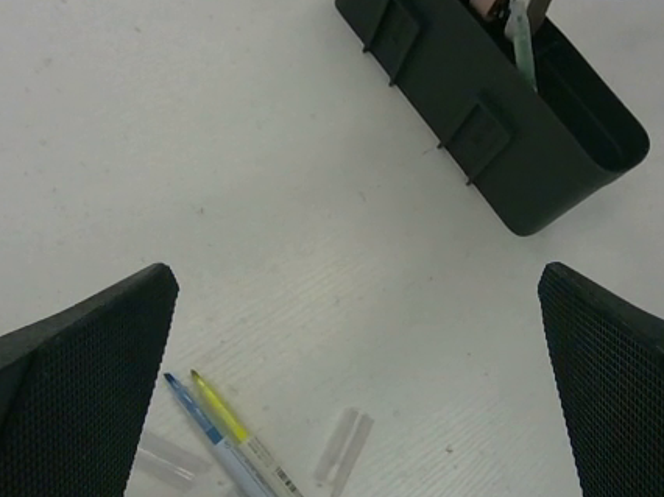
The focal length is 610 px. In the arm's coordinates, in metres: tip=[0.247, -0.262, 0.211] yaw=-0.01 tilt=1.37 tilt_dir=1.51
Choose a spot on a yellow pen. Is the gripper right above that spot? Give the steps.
Yellow pen: pixel (264, 474)
Spot straight below the gripper: (259, 436)
Error right in the image ≈ 0.003 m
Error up in the image ≈ -0.018 m
Image right, in the arm's axes = (cos(yaw), sin(yaw)) = (cos(-0.01), sin(-0.01)) = (1.000, -0.010)
Image up, in the arm's axes = (-sin(yaw), cos(yaw)) = (0.010, 1.000)
Move = error right × image right + error up × image up = 0.003 × (1.000, -0.010) + (-0.018) × (0.010, 1.000) = (0.003, -0.018) m
Target = tip + move = (0.247, -0.262) + (0.003, -0.018) = (0.250, -0.280) m
Length of the move = √(0.003² + (-0.018)²) = 0.018 m
Lined up (within 0.02 m)? 0.018 < 0.02, so yes
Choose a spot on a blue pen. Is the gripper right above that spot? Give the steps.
Blue pen: pixel (222, 451)
Spot straight below the gripper: (259, 436)
Error right in the image ≈ -0.019 m
Error up in the image ≈ -0.008 m
Image right, in the arm's axes = (cos(yaw), sin(yaw)) = (cos(-0.01), sin(-0.01)) = (1.000, -0.010)
Image up, in the arm's axes = (-sin(yaw), cos(yaw)) = (0.010, 1.000)
Move = error right × image right + error up × image up = -0.019 × (1.000, -0.010) + (-0.008) × (0.010, 1.000) = (-0.019, -0.008) m
Target = tip + move = (0.247, -0.262) + (-0.019, -0.008) = (0.228, -0.270) m
Length of the move = √((-0.019)² + (-0.008)²) = 0.021 m
Lined up (within 0.02 m)? 0.021 ≥ 0.02, so no
